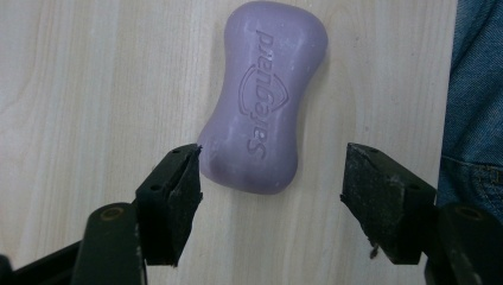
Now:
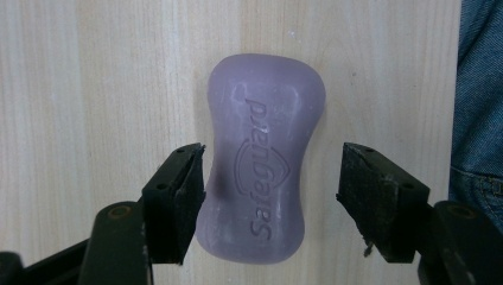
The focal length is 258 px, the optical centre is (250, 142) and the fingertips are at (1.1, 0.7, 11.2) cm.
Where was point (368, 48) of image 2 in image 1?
[371, 16]
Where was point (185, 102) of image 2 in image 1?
[204, 48]
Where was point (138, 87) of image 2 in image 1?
[165, 30]
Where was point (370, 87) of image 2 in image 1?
[371, 51]
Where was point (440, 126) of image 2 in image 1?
[435, 92]
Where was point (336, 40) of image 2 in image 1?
[343, 8]
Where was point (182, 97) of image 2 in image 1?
[201, 43]
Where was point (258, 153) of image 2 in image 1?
[262, 78]
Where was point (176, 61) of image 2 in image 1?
[201, 12]
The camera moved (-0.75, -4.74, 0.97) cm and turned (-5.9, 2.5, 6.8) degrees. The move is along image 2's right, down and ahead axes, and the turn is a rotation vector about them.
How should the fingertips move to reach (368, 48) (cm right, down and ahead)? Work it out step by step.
Same point in image 1: (371, 16)
Lens distortion: small
Without the rotation = (371, 16) rotated by (5.9, -2.5, -6.8) degrees = (347, -30)
Shift in y = -30 - 48 = -78 px
Pixels from centre = -30 - 142 = -172 px
Depth = (focal length × move down - pixels from centre × move ahead) / shift = (258 × (-4.74) - (-172) × 0.97) / (-78) = (-1222.92 - (-166.84)) / (-78) = -1056.08 / (-78) = 13.5 cm
Right of the camera = (x - centre x) × depth / focal length = (368 - 250) × 13.5 / 258 = 6.2 cm
Down from the camera = (y - centre y) × depth / focal length = (48 - 142) × 13.5 / 258 = -4.9 cm
From the fingertips = (right, down, depth) - fingertips = (6.2, -4.9, 13.5) - (1.1, 0.7, 11.2) = (5.1, -5.6, 2.3) cm
Would the fingertips close on that exact spot? no
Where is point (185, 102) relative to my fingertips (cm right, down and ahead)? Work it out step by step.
Same point in image 1: (204, 48)
Lens distortion: small
Without the rotation = (204, 48) rotated by (5.9, -2.5, -6.8) degrees = (177, 23)
Shift in y = 23 - 102 = -79 px
Pixels from centre = 23 - 142 = -119 px
Depth = (focal length × move down - pixels from centre × move ahead) / shift = (258 × (-4.74) - (-119) × 0.97) / (-79) = (-1222.92 - (-115.43)) / (-79) = -1107.49 / (-79) = 14.0 cm
Right of the camera = (x - centre x) × depth / focal length = (185 - 250) × 14.0 / 258 = -3.5 cm
Down from the camera = (y - centre y) × depth / focal length = (102 - 142) × 14.0 / 258 = -2.2 cm
From the fingertips = (right, down, depth) - fingertips = (-3.5, -2.2, 14.0) - (1.1, 0.7, 11.2) = (-4.6, -2.9, 2.8) cm
Would the fingertips close on that exact spot? no
